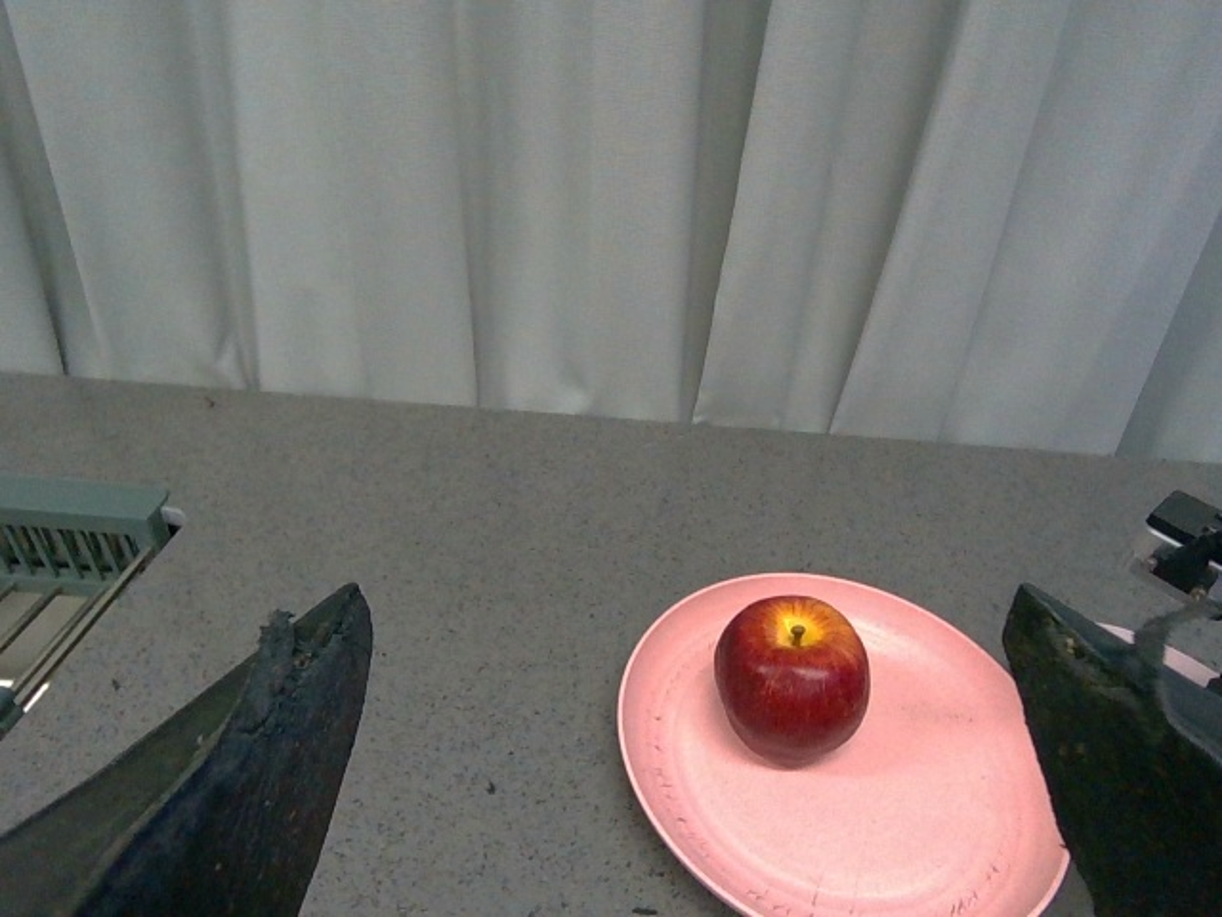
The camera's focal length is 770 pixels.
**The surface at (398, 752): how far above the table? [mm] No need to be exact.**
0mm.

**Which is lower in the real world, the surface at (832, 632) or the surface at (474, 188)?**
The surface at (832, 632).

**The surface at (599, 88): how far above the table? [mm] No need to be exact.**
283mm.

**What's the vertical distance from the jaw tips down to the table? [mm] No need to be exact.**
282mm.

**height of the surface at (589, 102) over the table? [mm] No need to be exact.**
273mm.

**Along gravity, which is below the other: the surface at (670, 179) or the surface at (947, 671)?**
The surface at (947, 671).

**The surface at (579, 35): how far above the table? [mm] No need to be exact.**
317mm.

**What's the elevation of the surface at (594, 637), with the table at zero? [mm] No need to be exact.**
0mm.

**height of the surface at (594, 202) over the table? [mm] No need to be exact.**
198mm.

